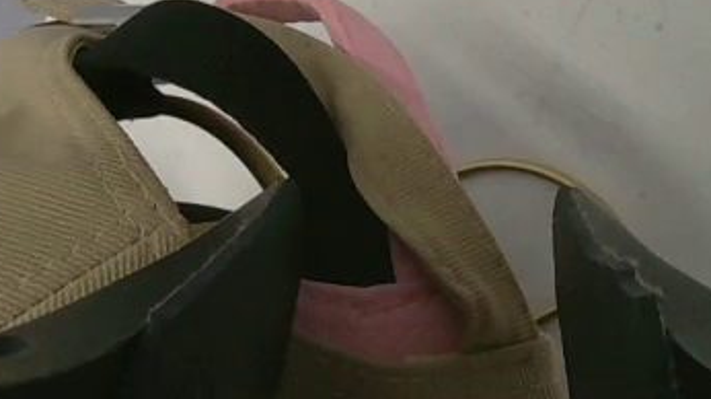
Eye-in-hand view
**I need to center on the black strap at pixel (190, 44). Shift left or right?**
Left.

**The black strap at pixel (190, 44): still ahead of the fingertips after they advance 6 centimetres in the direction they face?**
No.

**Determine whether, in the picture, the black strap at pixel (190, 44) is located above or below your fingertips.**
Above.

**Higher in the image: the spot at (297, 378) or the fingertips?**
The fingertips.

